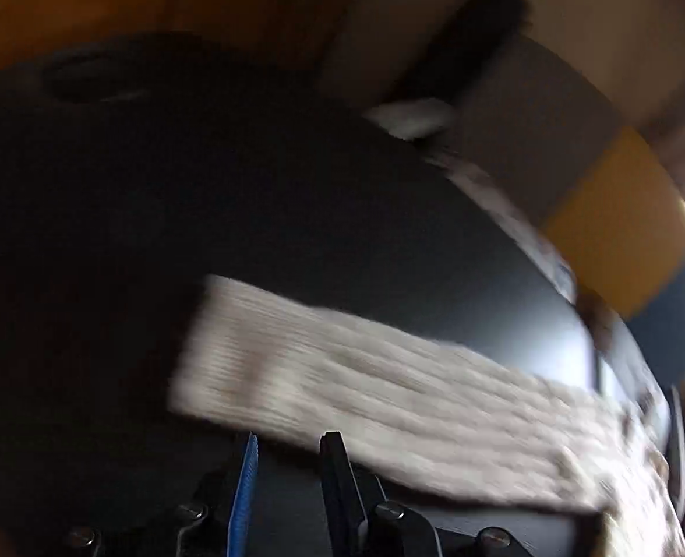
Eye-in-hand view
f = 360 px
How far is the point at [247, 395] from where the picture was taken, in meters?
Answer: 0.166 m
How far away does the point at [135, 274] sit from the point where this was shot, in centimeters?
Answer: 18.4 cm
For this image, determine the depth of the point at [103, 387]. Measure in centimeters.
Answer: 13.9 cm
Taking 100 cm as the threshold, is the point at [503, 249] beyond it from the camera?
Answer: No
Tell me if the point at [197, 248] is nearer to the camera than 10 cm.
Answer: No
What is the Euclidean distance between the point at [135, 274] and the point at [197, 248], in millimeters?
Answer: 44 mm
